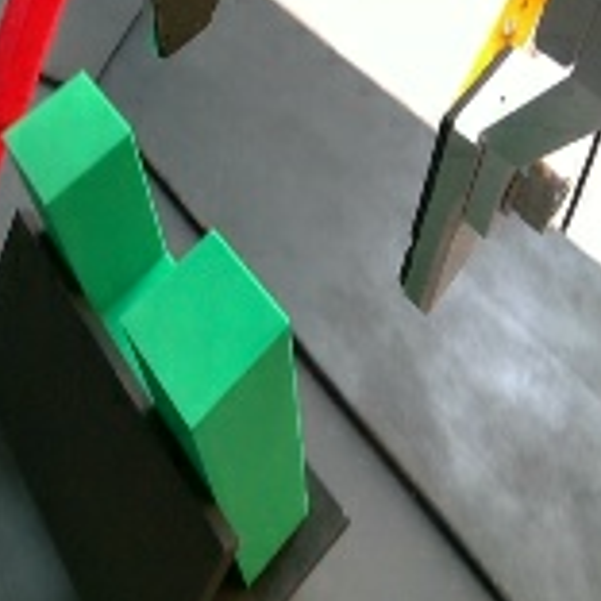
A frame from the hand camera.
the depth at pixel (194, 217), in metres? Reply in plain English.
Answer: Pixel (194, 217) sits 0.467 m from the camera.
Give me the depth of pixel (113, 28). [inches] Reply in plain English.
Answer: From the lens, pixel (113, 28) is about 21.8 in away.
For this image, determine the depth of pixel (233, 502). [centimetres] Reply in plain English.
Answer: The estimated depth of pixel (233, 502) from the camera is 16.8 cm.
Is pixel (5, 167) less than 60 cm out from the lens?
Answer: Yes.
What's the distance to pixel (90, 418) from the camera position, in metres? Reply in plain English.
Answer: The depth of pixel (90, 418) is 0.178 m.
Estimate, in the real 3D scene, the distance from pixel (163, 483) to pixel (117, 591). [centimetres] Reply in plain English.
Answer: The direct distance between pixel (163, 483) and pixel (117, 591) works out to 3.0 cm.
